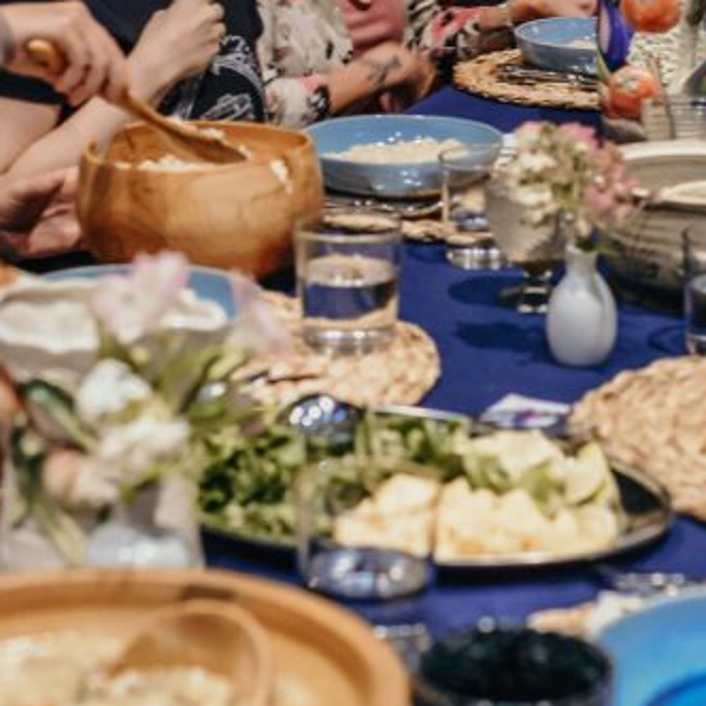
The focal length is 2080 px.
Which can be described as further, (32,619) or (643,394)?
(643,394)

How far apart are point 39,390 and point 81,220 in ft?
2.34

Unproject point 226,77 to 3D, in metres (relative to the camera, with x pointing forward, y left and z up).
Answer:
(2.81, 0.17, 0.37)

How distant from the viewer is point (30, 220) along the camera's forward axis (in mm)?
2210

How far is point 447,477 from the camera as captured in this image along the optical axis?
4.78 feet

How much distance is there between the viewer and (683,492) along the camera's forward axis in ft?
4.98

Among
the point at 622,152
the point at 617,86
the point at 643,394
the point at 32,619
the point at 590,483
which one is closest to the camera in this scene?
the point at 32,619

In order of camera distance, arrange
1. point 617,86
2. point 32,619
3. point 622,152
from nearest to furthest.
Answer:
point 32,619 → point 622,152 → point 617,86

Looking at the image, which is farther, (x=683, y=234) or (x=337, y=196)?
(x=337, y=196)

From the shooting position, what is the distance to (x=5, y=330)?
130 centimetres

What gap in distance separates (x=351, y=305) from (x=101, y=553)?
591 millimetres

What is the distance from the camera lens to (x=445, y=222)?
223cm

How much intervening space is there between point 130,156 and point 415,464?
0.67 m

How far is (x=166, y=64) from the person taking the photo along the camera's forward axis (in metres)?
2.37

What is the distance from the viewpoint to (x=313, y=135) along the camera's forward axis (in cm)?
256

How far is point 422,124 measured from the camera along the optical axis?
8.54 feet

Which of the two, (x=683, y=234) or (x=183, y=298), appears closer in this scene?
(x=183, y=298)

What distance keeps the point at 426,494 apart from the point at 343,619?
28cm

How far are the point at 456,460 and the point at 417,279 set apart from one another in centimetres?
65

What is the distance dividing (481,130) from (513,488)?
1.18 metres

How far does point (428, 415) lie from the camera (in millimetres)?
1569

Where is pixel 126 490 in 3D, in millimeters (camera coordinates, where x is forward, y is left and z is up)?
(1251, 133, -80)

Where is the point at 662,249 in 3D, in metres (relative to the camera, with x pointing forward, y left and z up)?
(1.96, -0.29, 0.10)
